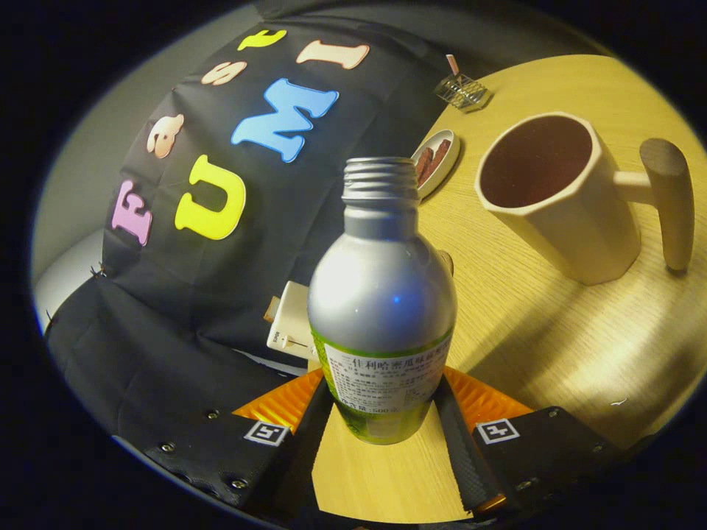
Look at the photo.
Which one is farther, camera-wise: the silver aluminium bottle at (382, 294) or the spot at pixel (374, 436)?
the spot at pixel (374, 436)
What distance is there between the spot at pixel (374, 436) and the wooden table at (568, 346) in centimetres?
15.4 centimeters
Measure the silver aluminium bottle at (382, 294) to the spot at pixel (384, 452), straight line. (Unit: centimetres)
29.6 centimeters
What's the depth to the wooden table at (568, 346) in centimetres?
11.1 centimeters
